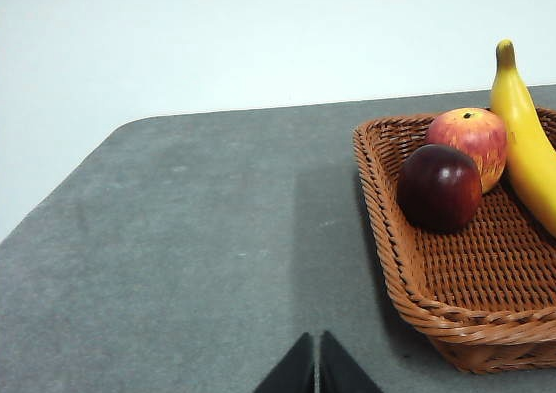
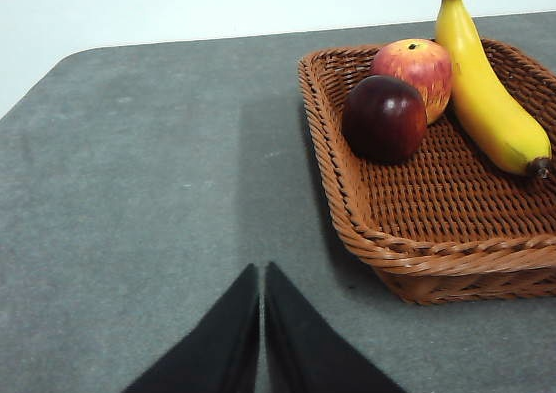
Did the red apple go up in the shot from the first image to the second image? yes
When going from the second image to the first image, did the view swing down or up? up
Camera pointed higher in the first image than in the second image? yes
